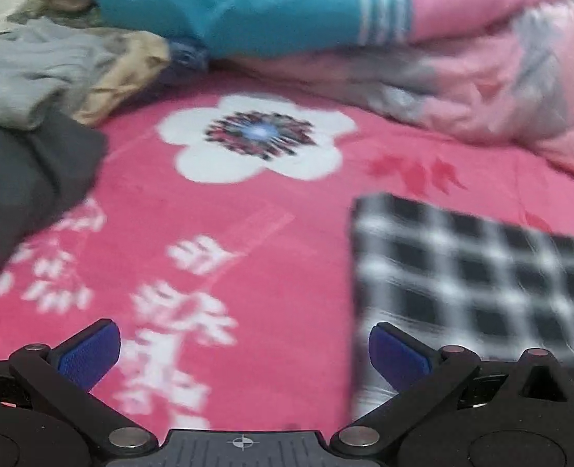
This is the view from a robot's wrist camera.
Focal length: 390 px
Could you tell me how far apart the spot at (x=411, y=190) and the spot at (x=549, y=364) really are? -> They're about 14.0in apart.
Need depth of the spot at (x=324, y=339) from the camera. -> Maybe 9.8in.
Depth to the spot at (x=411, y=190), please. -> Depth: 16.4in.
In three-dimensional space, how far apart are the spot at (x=192, y=266) and the spot at (x=324, y=339)? -> Close to 4.3in.
